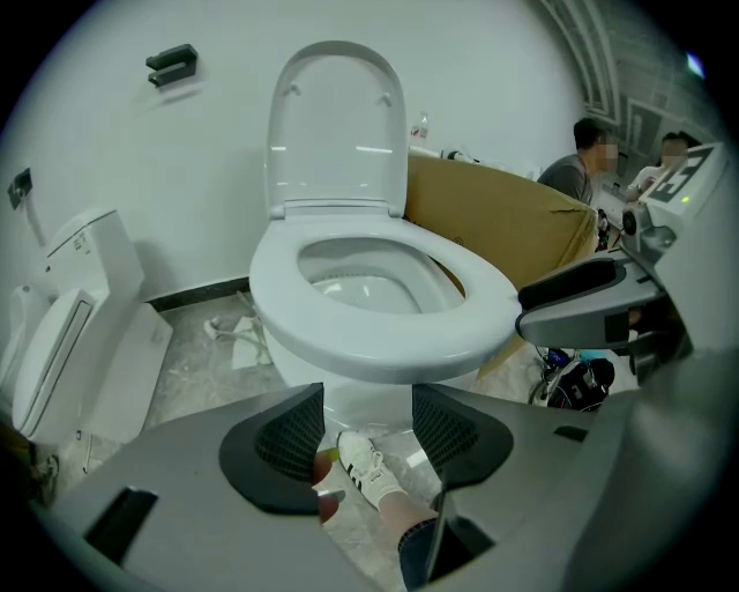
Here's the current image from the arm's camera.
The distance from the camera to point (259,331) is 62 cm.
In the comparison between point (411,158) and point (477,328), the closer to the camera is point (477,328).
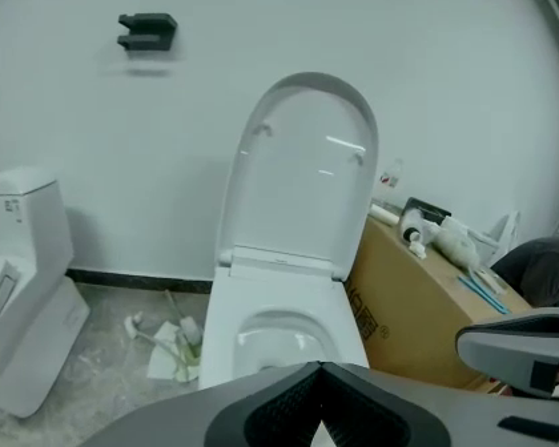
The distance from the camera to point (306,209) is 55 cm.
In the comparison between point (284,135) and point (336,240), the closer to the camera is point (284,135).
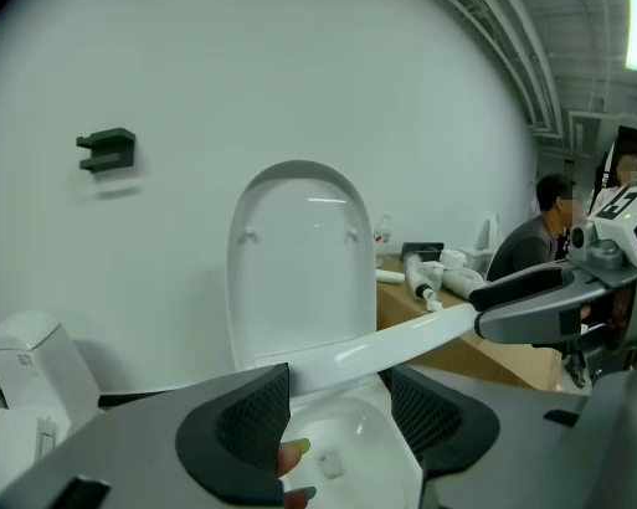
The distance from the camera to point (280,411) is 7 cm.
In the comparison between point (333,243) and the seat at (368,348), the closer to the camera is the seat at (368,348).
